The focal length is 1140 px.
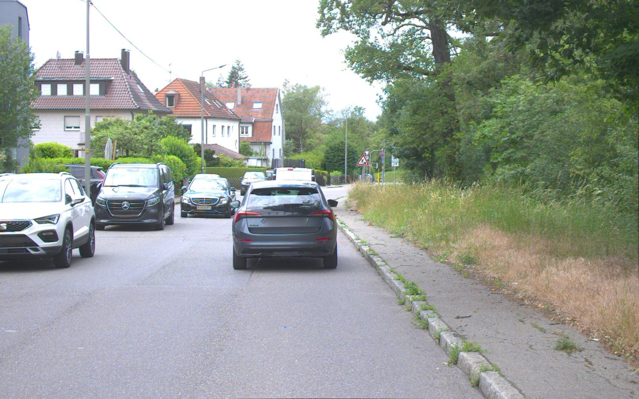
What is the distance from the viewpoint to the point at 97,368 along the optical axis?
9537mm

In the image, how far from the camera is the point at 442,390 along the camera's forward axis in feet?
28.8

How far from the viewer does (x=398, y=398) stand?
8.24 m

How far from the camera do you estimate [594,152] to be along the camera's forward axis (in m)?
28.5

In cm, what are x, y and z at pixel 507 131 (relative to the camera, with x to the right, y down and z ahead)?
(589, -197, 3532)

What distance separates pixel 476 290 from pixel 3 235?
7.87 metres

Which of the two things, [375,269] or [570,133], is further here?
[570,133]

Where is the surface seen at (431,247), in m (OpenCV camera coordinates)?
(2.34, 1.06, 23.44)

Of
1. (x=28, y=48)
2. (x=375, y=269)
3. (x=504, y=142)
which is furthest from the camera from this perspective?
(x=28, y=48)

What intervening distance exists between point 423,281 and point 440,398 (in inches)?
320

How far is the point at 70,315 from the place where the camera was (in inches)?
518

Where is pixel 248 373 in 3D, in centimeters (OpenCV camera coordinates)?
(-57, 145, 936)

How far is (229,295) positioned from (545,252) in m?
5.46

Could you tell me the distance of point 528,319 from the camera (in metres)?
12.1

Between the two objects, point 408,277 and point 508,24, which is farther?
point 408,277

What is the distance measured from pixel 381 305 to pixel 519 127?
2161 centimetres

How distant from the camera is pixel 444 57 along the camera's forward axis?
49336 millimetres

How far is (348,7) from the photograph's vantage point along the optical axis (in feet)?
161

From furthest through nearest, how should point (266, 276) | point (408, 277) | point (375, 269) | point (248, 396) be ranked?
point (375, 269) → point (266, 276) → point (408, 277) → point (248, 396)

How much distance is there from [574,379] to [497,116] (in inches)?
1185

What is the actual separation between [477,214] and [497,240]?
398 centimetres

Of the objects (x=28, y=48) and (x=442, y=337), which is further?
(x=28, y=48)

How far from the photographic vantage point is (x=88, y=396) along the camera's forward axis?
8.24 metres
